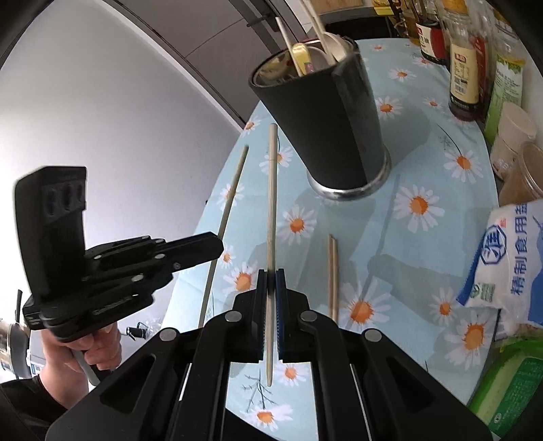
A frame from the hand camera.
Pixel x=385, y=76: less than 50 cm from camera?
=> yes
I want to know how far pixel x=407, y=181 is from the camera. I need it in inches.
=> 8.2 in
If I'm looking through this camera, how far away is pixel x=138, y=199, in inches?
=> 46.7 in
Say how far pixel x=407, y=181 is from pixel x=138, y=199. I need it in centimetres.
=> 143.2 cm
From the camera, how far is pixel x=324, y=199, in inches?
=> 10.2 in
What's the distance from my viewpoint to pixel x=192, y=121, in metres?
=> 1.400 m
